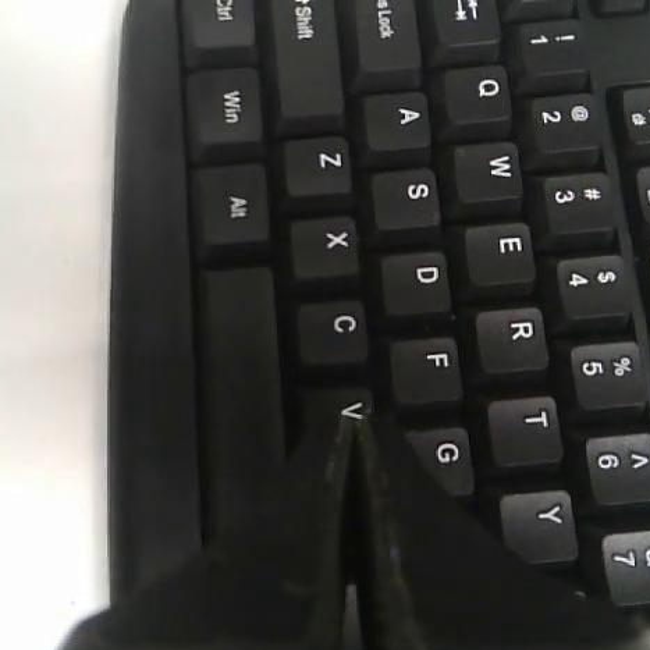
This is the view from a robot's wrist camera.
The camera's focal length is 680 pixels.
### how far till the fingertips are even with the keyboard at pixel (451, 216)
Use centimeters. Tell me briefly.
Looks like 4.9 centimeters.

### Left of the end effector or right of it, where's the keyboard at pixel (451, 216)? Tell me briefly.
Pretty sure it's right.

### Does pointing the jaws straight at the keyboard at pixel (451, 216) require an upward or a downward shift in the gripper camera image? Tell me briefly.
Camera frame says up.

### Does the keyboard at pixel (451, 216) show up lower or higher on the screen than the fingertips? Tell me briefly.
The keyboard at pixel (451, 216) is higher in the image.

